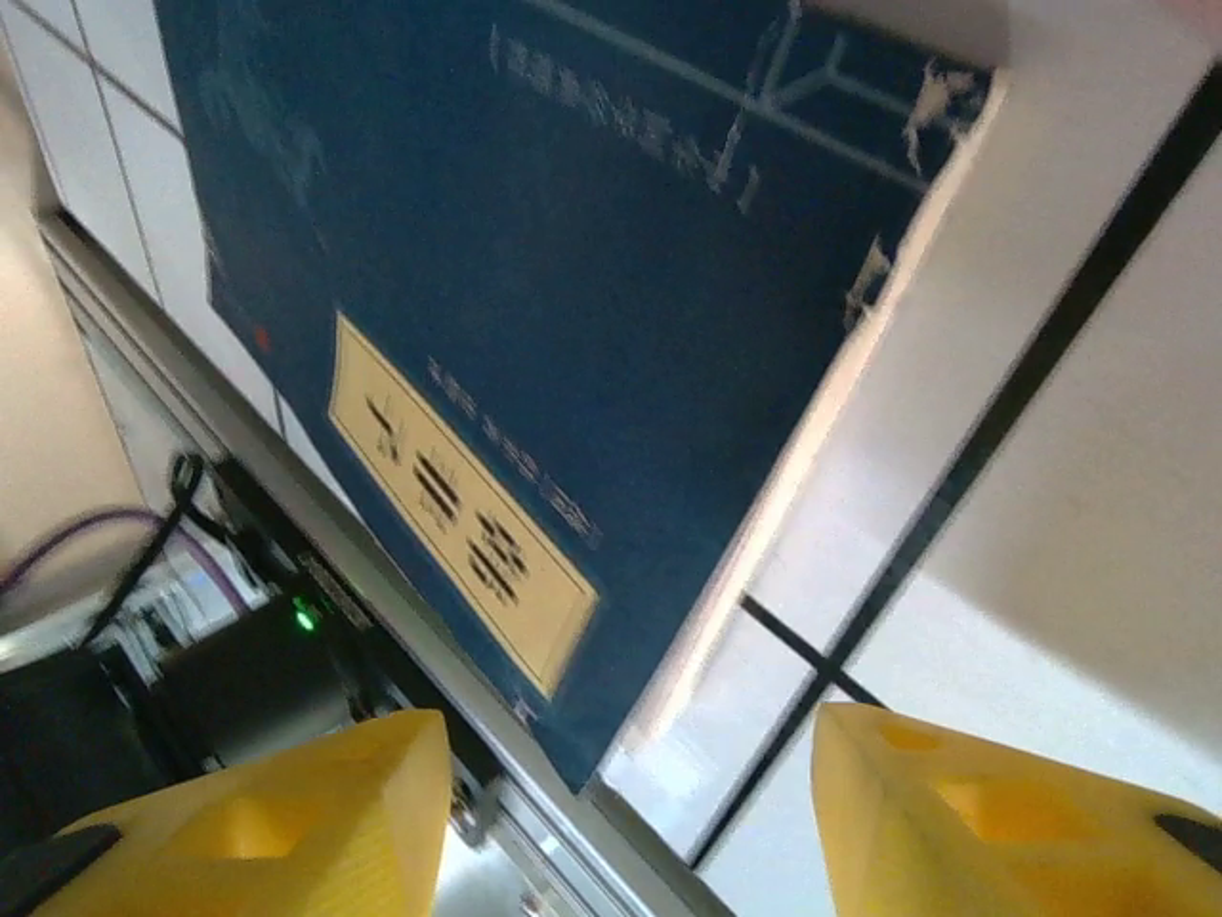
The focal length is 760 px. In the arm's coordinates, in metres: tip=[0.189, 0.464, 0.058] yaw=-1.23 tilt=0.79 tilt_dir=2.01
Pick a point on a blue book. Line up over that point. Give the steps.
Blue book: pixel (535, 287)
Where the gripper would land: (820, 581)
Offset right in the image ≈ -0.052 m
Offset up in the image ≈ 0.040 m
Image right, in the arm's axes = (cos(yaw), sin(yaw)) = (cos(-1.23), sin(-1.23)) = (0.334, -0.942)
Image up, in the arm's axes = (-sin(yaw), cos(yaw)) = (0.942, 0.334)
Move = offset right × image right + offset up × image up = -0.052 × (0.334, -0.942) + 0.040 × (0.942, 0.334) = (0.020, 0.062) m
Goal = tip + move = (0.189, 0.464) + (0.020, 0.062) = (0.209, 0.526) m
Distance to move = √(0.020² + 0.062²) = 0.065 m
Already lined up (within 0.02 m)? 0.065 ≥ 0.02, so no
